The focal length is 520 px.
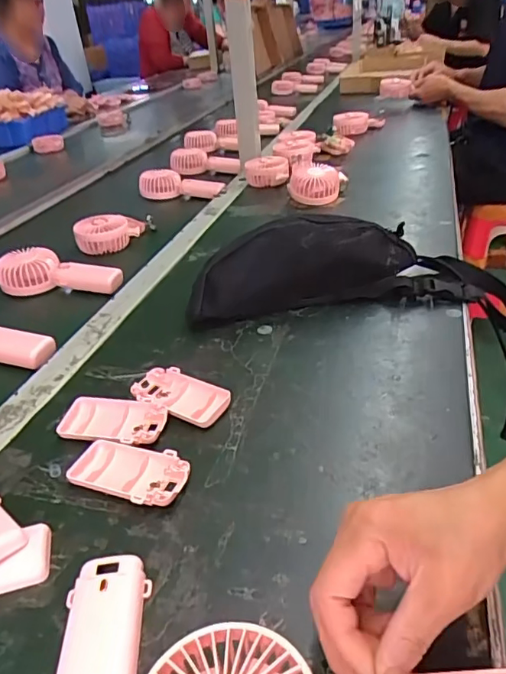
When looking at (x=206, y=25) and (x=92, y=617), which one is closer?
(x=92, y=617)

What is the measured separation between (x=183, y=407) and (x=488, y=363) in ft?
4.179

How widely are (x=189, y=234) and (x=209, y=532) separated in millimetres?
549

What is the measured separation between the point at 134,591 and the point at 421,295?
0.433 m

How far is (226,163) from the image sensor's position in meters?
1.106

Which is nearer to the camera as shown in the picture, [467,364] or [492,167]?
[467,364]

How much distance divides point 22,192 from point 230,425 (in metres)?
1.304

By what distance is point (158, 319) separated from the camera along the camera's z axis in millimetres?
617

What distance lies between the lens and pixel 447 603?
0.795 feet

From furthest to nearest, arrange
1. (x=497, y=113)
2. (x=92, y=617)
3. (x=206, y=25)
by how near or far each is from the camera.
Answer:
(x=206, y=25), (x=497, y=113), (x=92, y=617)

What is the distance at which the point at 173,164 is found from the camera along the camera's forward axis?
113.3 centimetres

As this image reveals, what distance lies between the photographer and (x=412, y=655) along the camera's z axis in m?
0.239

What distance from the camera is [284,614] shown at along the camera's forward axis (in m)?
0.315

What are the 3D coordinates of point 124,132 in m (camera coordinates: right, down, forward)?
(-0.408, -0.647, 1.644)

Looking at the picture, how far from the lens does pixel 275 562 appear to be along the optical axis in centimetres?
34.6

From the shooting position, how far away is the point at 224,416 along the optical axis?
465 millimetres

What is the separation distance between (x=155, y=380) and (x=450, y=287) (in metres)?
0.349

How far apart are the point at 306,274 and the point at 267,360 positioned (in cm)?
12.2

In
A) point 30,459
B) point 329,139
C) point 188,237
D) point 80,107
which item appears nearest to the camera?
point 30,459

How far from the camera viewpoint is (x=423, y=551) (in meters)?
0.248

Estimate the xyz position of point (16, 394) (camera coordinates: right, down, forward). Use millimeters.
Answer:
(-235, 57, 516)

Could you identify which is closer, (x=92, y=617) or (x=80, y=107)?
(x=92, y=617)

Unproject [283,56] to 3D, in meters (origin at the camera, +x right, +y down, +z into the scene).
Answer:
(0.137, -1.270, 2.350)
